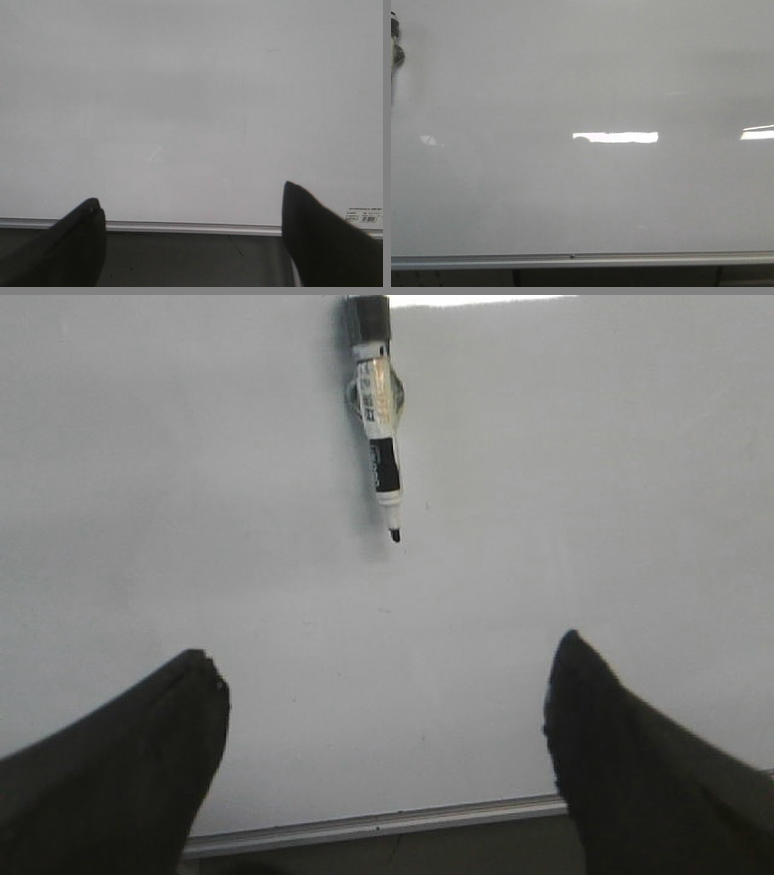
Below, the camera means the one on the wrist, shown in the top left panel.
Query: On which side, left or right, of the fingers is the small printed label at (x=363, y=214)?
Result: The small printed label at (x=363, y=214)? right.
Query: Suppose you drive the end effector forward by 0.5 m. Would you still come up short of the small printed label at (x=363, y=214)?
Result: no
